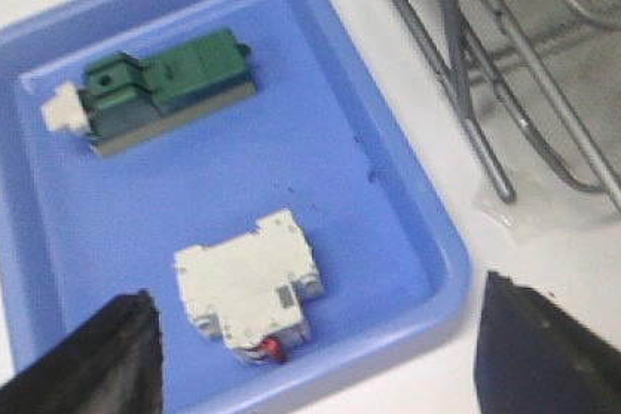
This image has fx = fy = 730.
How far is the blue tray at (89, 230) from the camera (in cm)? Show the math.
Actual size ≈ 25.5 cm
Edge pixels: (2, 282), (390, 113)
Size in pixels = √((390 − 2)² + (282 − 113)²) = 423 px
Depth = focal length × actual size / size in pixels = 730 × 25.5 / 423 = 44.0 cm
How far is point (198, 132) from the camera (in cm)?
49.8
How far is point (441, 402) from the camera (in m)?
0.39
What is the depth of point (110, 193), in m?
0.49
